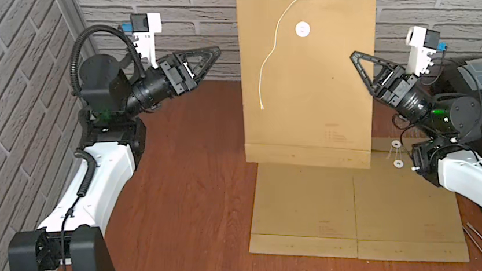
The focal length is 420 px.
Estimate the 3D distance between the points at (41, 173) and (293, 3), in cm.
70.3
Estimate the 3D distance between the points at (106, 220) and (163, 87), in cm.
24.6
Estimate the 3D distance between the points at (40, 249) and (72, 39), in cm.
76.6
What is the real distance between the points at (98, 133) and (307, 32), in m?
0.371
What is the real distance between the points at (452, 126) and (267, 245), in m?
0.487
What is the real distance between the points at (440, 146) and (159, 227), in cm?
63.5
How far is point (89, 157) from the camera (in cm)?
56.8
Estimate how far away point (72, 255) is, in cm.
44.7
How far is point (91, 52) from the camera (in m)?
1.141
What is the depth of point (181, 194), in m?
1.011
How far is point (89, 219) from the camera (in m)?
0.481
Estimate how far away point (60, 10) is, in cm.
102.6
